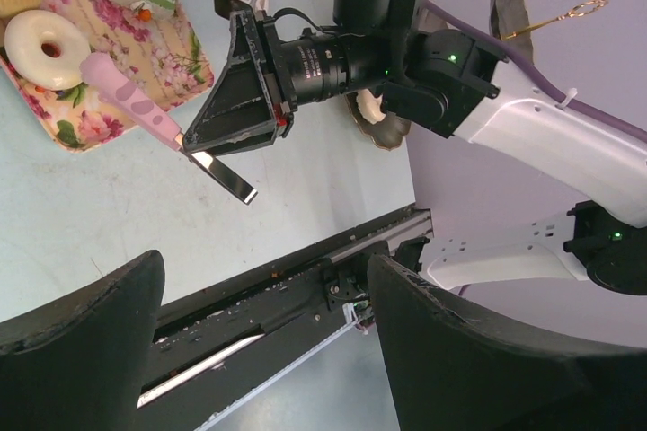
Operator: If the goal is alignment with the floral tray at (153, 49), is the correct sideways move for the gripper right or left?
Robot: left
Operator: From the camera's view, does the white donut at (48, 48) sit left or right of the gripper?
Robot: left
